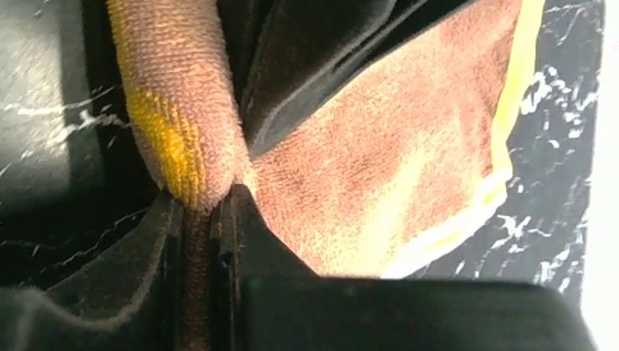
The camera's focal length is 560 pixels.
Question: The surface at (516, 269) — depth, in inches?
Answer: 16.2 inches

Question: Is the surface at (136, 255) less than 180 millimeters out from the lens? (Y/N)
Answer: Y

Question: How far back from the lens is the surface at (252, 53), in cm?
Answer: 12.6 centimeters

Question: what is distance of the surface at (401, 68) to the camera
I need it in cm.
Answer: 20.4 centimeters

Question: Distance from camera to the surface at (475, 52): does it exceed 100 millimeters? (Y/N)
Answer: Y

